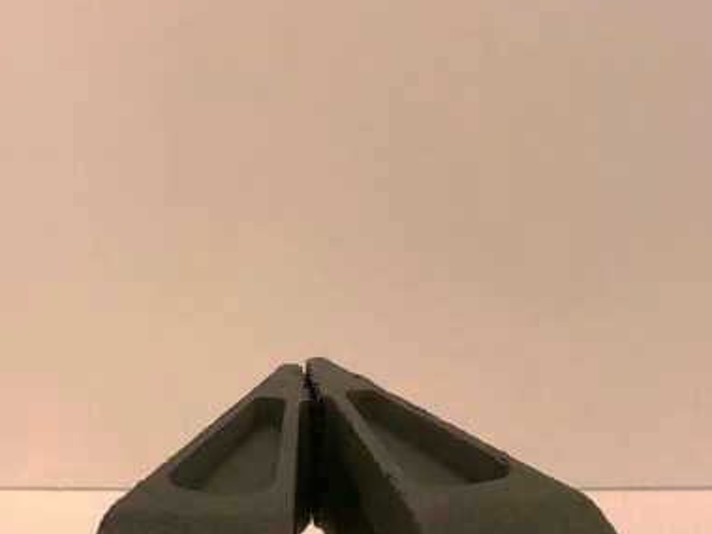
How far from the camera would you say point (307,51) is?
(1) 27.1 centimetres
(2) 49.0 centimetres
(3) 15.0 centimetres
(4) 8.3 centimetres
2

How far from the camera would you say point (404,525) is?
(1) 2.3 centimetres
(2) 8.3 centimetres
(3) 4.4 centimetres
2

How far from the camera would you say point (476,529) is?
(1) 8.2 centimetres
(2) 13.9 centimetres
1

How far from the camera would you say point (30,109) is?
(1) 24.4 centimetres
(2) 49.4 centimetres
2

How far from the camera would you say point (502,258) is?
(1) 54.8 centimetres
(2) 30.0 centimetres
1

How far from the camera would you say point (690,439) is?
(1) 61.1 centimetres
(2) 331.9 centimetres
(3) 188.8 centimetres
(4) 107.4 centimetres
1

